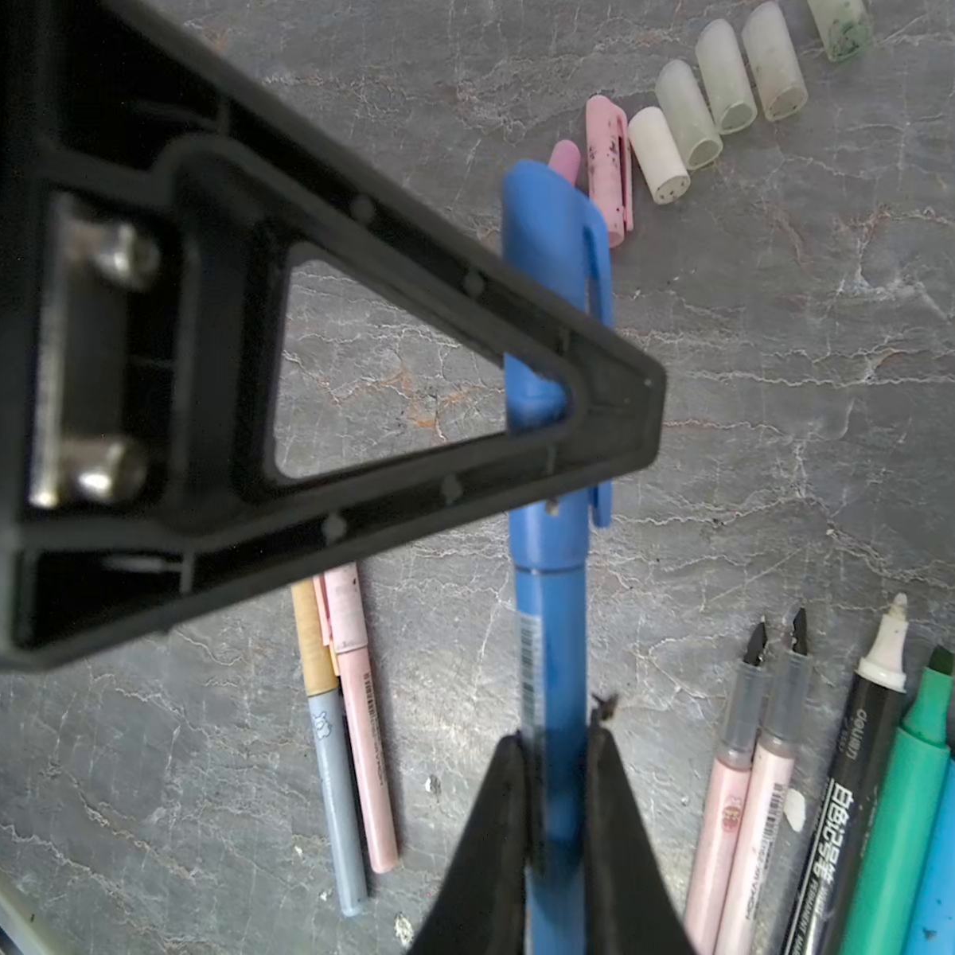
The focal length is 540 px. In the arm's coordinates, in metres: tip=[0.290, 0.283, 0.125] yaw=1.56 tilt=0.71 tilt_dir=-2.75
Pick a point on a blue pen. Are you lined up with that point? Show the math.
Blue pen: at (551, 220)
Going straight down, the gripper lands at: (645, 659)
Error right in the picture: about 0.009 m (as if seen from straight overhead; perspective puts the point's pixel left of the landing spot)
Error up in the picture: about 0.082 m
Picture right, in the arm's axes = (cos(yaw), sin(yaw)) = (cos(1.56), sin(1.56)) = (0.011, 1.000)
Picture up, in the arm's axes = (-sin(yaw), cos(yaw)) = (-1.000, 0.011)
Move = error right * picture right + error up * picture up = 0.009 * (0.011, 1.000) + 0.082 * (-1.000, 0.011) = (-0.082, 0.010) m
Goal = tip + move = (0.290, 0.283) + (-0.082, 0.010) = (0.208, 0.293) m
Length of the move = sqrt((-0.082)^2 + 0.010^2) = 0.083 m
Lined up (within 0.02 m)? 0.083 >= 0.02, so no
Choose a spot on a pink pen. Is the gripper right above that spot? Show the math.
Pink pen: at (344, 634)
Going straight down, the gripper lands at: (645, 659)
Error right in the picture: about -0.120 m
Error up in the picture: about 0.006 m
Picture right, in the arm's axes = (cos(yaw), sin(yaw)) = (cos(1.56), sin(1.56)) = (0.011, 1.000)
Picture up, in the arm's axes = (-sin(yaw), cos(yaw)) = (-1.000, 0.011)
Move = error right * picture right + error up * picture up = -0.120 * (0.011, 1.000) + 0.006 * (-1.000, 0.011) = (-0.007, -0.120) m
Goal = tip + move = (0.290, 0.283) + (-0.007, -0.120) = (0.283, 0.163) m
Length of the move = sqrt((-0.007)^2 + (-0.120)^2) = 0.120 m
Lined up (within 0.02 m)? 0.120 >= 0.02, so no
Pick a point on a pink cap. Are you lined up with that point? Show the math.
Pink cap: at (610, 187)
Going straight down, the gripper lands at: (645, 659)
Error right in the picture: about -0.006 m
Error up in the picture: about 0.171 m
Picture right, in the arm's axes = (cos(yaw), sin(yaw)) = (cos(1.56), sin(1.56)) = (0.011, 1.000)
Picture up, in the arm's axes = (-sin(yaw), cos(yaw)) = (-1.000, 0.011)
Move = error right * picture right + error up * picture up = -0.006 * (0.011, 1.000) + 0.171 * (-1.000, 0.011) = (-0.171, -0.004) m
Goal = tip + move = (0.290, 0.283) + (-0.171, -0.004) = (0.119, 0.279) m
Length of the move = sqrt((-0.171)^2 + (-0.004)^2) = 0.171 m
Lined up (within 0.02 m)? 0.171 >= 0.02, so no
